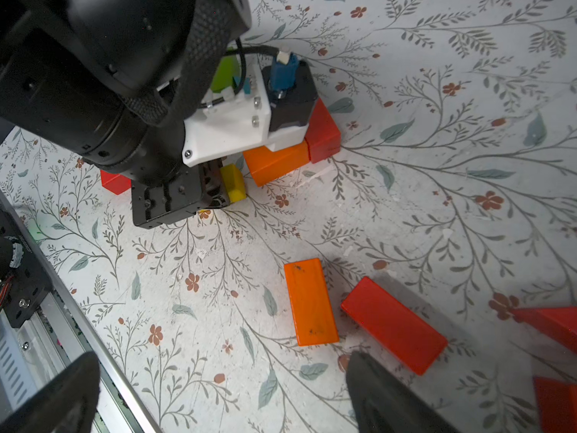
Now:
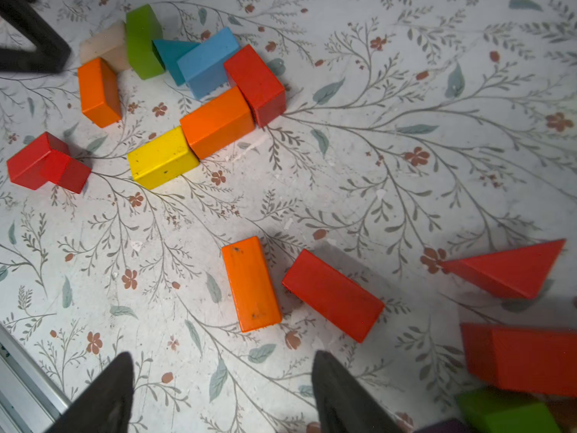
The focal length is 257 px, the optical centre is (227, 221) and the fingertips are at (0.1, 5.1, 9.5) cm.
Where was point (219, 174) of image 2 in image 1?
[282, 197]
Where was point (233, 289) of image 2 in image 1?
[292, 304]
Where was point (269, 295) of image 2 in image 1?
[327, 315]
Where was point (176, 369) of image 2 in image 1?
[228, 371]
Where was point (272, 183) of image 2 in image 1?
[334, 211]
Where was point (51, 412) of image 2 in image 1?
[111, 390]
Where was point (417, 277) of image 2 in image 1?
[484, 321]
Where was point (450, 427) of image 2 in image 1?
out of view
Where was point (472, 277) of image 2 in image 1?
[549, 329]
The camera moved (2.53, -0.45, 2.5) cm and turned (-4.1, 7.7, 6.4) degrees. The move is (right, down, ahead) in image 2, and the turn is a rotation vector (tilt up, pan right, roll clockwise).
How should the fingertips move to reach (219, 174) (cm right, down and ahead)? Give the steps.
In image 1: (282, 197)
Lens distortion: small
Without the rotation = (282, 197) rotated by (4.1, -7.7, -6.4) degrees = (243, 175)
Shift in x = 243 - 219 = 24 px
Pixels from centre = 243 - 227 = 16 px
Depth = (focal length * move right - pixels from centre * move ahead) / shift = (257 * 2.53 - 16 * 2.5) / 24 = (650.21 - 40) / 24 = 610.21 / 24 = 25.4 cm
Right of the camera: about -0.8 cm
Down from the camera: about -4.3 cm
From the fingertips = (right, down, depth) - fingertips = (-0.8, -4.3, 25.4) - (0.1, 5.1, 9.5) = (-0.9, -9.4, 15.9) cm
Between the fingers? no
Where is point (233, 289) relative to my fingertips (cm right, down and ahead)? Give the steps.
In image 1: (292, 304)
Lens distortion: small
Without the rotation = (292, 304) rotated by (4.1, -7.7, -6.4) degrees = (263, 277)
Shift in x = 263 - 233 = 30 px
Pixels from centre = 263 - 227 = 36 px
Depth = (focal length * move right - pixels from centre * move ahead) / shift = (257 * 2.53 - 36 * 2.5) / 30 = (650.21 - 90) / 30 = 560.21 / 30 = 18.7 cm
Right of the camera: about 0.5 cm
Down from the camera: about 4.6 cm
From the fingertips = (right, down, depth) - fingertips = (0.5, 4.6, 18.7) - (0.1, 5.1, 9.5) = (0.4, -0.5, 9.2) cm
Between the fingers? no
